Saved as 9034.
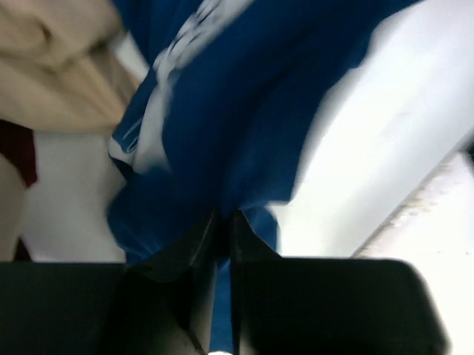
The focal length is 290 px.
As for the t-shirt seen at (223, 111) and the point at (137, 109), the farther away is the point at (137, 109).
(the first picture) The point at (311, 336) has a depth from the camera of 0.028 m.
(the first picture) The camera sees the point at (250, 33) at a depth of 0.139 m.
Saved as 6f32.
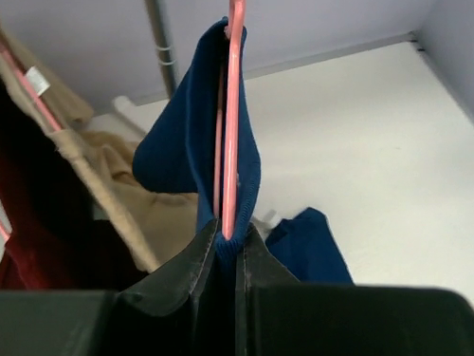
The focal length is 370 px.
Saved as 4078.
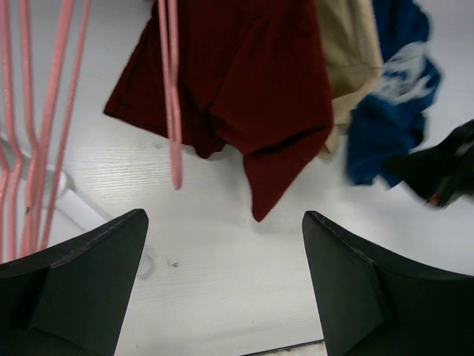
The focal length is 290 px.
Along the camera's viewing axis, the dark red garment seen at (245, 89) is 0.294 m out.
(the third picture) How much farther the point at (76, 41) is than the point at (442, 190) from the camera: 0.154 m.
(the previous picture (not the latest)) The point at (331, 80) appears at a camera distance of 0.766 m.
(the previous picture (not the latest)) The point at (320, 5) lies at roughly 0.698 m from the camera.
